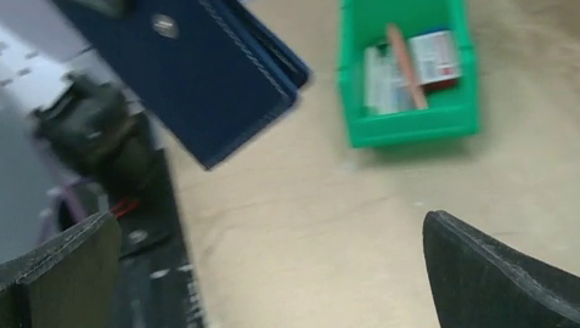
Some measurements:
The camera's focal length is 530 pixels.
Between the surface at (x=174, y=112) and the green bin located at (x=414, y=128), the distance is 32 cm.
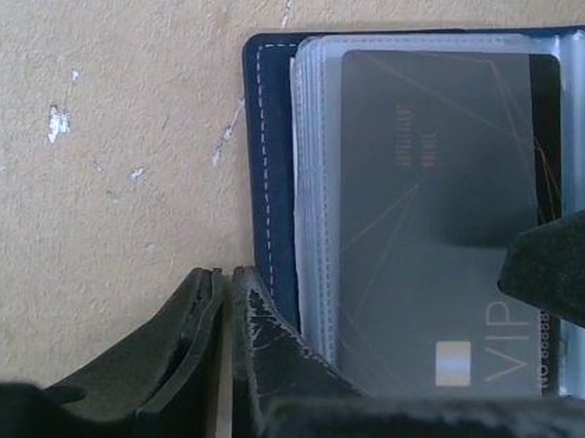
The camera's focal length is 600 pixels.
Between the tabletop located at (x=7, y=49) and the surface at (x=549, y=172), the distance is 14 cm.
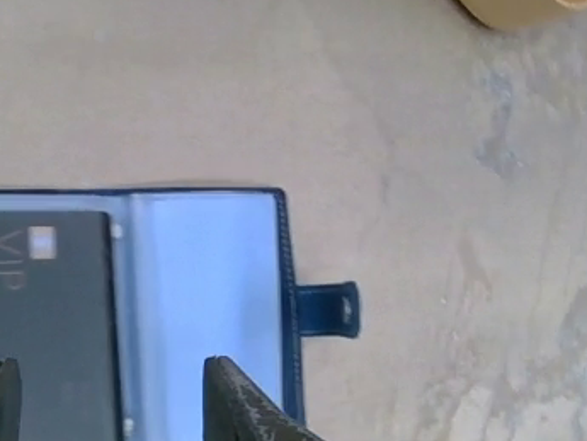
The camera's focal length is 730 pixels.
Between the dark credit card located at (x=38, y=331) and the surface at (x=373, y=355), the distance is 16 cm.
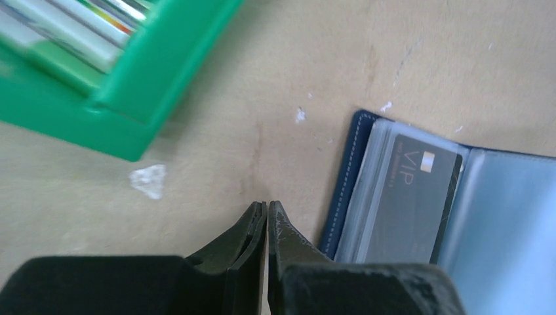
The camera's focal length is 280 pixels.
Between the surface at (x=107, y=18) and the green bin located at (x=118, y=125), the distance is 6 cm.
